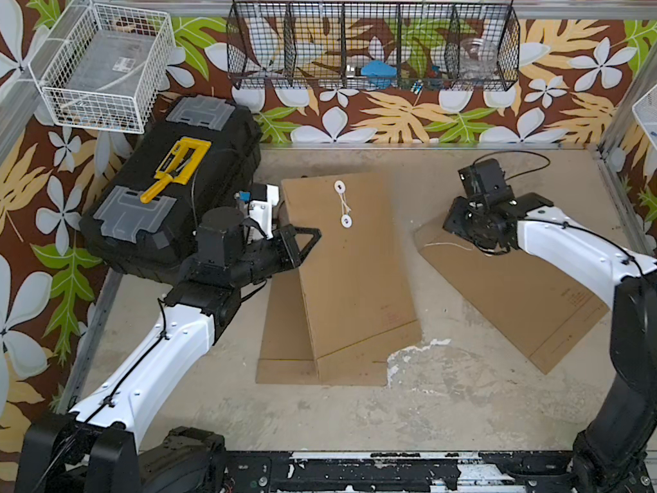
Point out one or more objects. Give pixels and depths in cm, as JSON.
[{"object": "black yellow toolbox", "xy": [164, 218], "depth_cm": 86.6}]
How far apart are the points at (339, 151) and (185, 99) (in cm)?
39.2
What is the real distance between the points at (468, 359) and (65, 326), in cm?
76.2
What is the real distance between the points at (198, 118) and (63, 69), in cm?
27.2
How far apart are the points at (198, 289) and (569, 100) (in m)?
0.976
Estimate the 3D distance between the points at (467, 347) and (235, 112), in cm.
69.8
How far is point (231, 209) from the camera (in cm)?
66.8
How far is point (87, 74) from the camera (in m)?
0.857
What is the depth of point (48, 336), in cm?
83.3
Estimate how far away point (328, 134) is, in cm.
124.6
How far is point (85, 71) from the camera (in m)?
0.853
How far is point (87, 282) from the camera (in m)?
0.963
